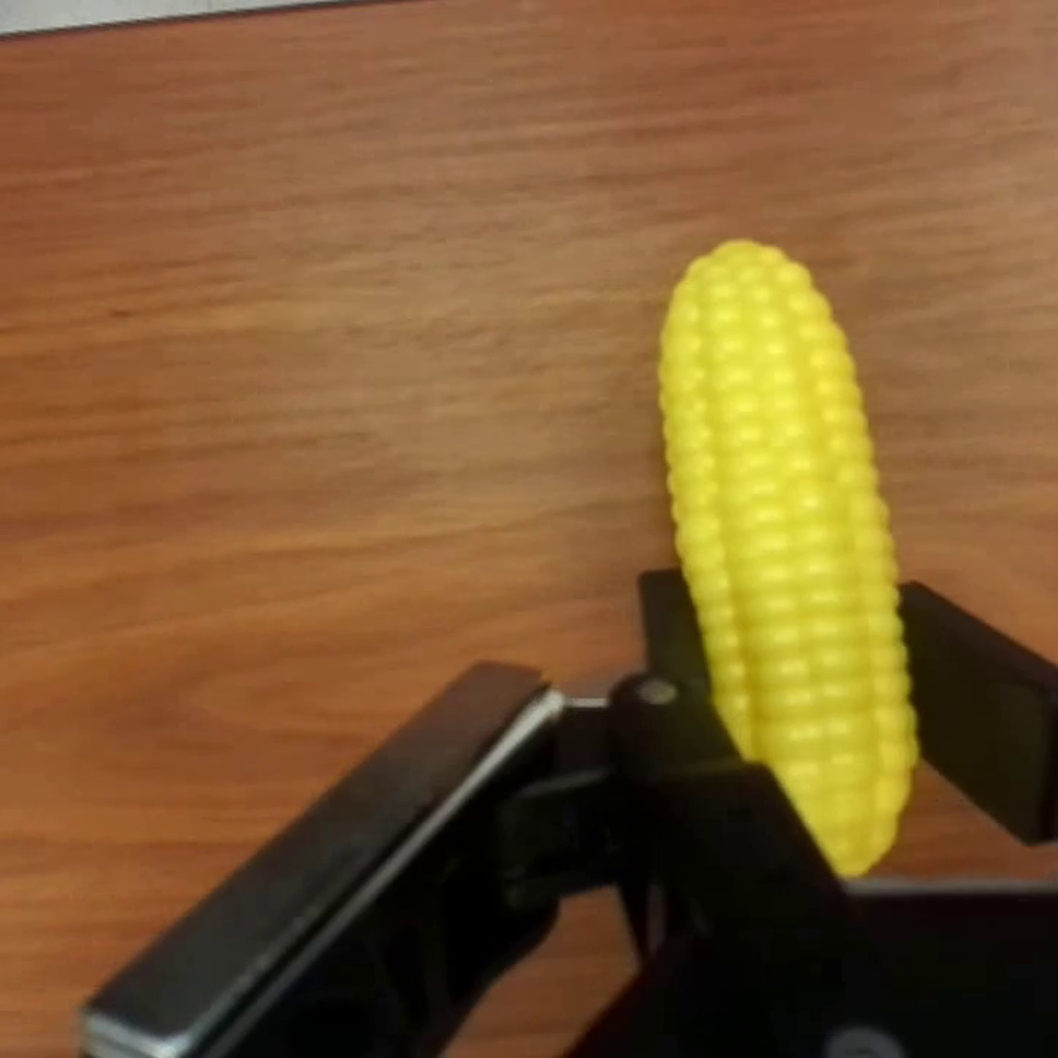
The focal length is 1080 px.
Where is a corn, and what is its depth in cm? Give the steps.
Location: (778, 487)
Edge pixels: (683, 574), (894, 545)
Size in pixels = sqrt((894 - 683)**2 + (574 - 545)**2) = 213 px
True size ~ 3.1 cm
Depth = focal length * true size / size in pixels = 1080 * 3.1 / 213 = 15.7 cm
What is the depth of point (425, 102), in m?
0.20
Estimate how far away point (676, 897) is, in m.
0.09
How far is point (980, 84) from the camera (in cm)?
20.3
